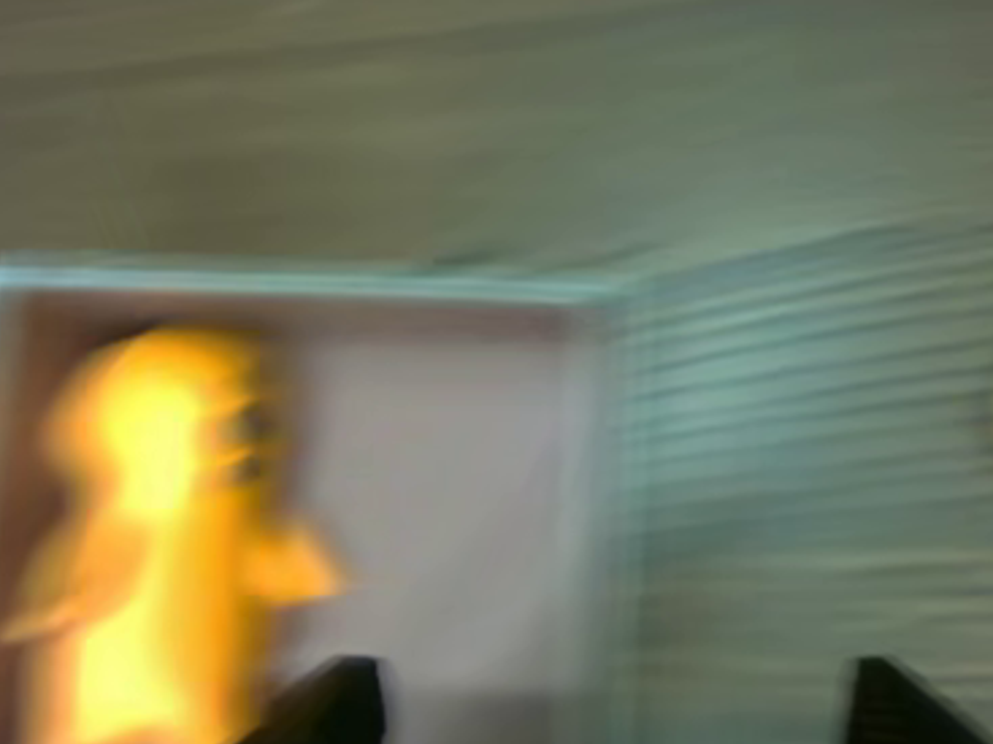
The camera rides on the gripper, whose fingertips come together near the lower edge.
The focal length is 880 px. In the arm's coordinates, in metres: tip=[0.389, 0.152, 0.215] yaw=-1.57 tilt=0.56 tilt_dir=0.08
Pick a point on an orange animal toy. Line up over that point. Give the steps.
Orange animal toy: at (169, 564)
Where the gripper would land: (629, 560)
Gap right in the image ≈ -0.145 m
Gap up in the image ≈ 0.001 m
Image right, in the arm's axes = (cos(yaw), sin(yaw)) = (cos(-1.57), sin(-1.57)) = (0.001, -1.000)
Image up, in the arm's axes = (-sin(yaw), cos(yaw)) = (1.000, 0.001)
Move = gap right × image right + gap up × image up = -0.145 × (0.001, -1.000) + 0.001 × (1.000, 0.001) = (0.001, 0.145) m
Goal = tip + move = (0.389, 0.152) + (0.001, 0.145) = (0.390, 0.297) m
Distance to move = √(0.001² + 0.145²) = 0.145 m
Lined up already (within 0.02 m)? 0.145 ≥ 0.02, so no
